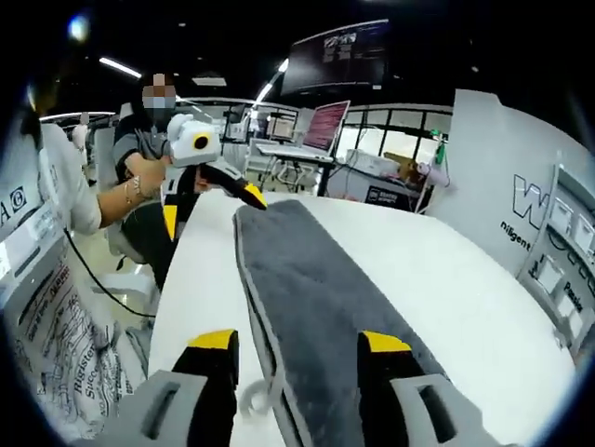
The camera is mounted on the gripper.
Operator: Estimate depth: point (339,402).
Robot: About 11.8 centimeters
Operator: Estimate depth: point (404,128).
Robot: About 320.0 centimeters
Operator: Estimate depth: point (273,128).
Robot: About 610.6 centimeters
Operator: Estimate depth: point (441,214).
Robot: About 212.2 centimeters
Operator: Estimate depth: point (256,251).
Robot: About 28.3 centimeters
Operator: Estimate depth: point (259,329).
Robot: About 18.2 centimeters
